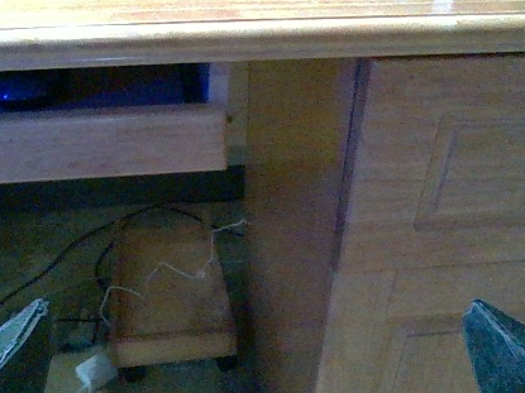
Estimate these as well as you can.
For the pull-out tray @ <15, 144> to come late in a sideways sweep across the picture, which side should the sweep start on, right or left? Right
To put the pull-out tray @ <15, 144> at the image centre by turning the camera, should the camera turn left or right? Left
